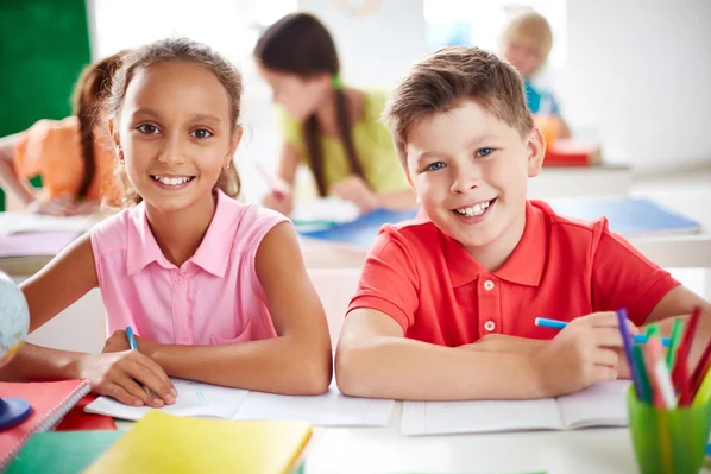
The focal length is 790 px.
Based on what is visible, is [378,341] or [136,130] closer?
[378,341]

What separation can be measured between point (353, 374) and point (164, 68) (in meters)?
0.56

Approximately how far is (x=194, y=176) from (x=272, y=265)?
186 mm

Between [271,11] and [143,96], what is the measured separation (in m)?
4.15

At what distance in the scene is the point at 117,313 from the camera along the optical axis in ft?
4.33

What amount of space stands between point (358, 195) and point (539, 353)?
1516mm

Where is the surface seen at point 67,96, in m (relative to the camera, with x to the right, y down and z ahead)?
(-1.67, -0.81, 4.60)

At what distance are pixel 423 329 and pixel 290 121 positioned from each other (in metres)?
1.83

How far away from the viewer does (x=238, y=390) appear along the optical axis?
1.02m

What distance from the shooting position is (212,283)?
126 cm

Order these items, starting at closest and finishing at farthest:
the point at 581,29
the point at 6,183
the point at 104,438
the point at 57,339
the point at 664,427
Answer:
1. the point at 664,427
2. the point at 104,438
3. the point at 57,339
4. the point at 6,183
5. the point at 581,29

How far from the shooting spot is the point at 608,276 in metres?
1.17

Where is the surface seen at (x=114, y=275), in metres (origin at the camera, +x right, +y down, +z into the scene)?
(-0.39, 0.06, 1.29)

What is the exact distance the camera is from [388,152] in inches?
112

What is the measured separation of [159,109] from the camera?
1.18m

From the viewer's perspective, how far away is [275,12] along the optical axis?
5150 millimetres

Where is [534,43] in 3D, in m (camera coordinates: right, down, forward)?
(0.74, -0.80, 3.28)

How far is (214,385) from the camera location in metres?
1.03

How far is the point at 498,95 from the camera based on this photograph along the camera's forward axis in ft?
3.74

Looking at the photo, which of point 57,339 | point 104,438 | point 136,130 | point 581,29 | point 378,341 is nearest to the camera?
point 104,438

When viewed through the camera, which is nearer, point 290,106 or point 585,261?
point 585,261

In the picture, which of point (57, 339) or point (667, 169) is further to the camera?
point (667, 169)

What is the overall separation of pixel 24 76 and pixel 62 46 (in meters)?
0.28
